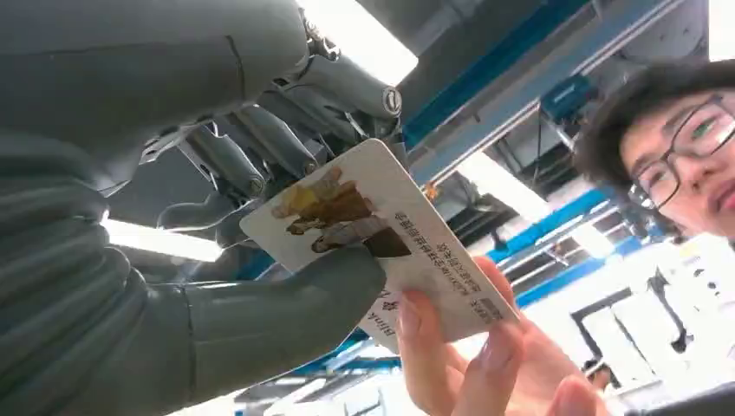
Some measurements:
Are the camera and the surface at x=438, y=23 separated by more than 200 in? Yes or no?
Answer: No
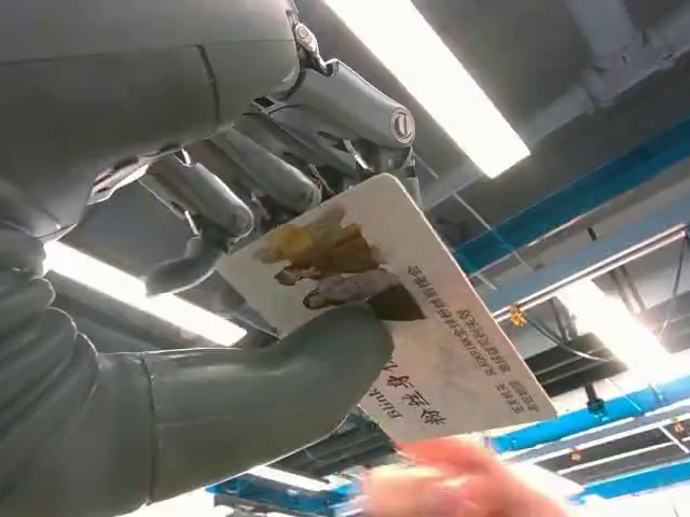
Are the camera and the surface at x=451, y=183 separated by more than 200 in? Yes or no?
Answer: No
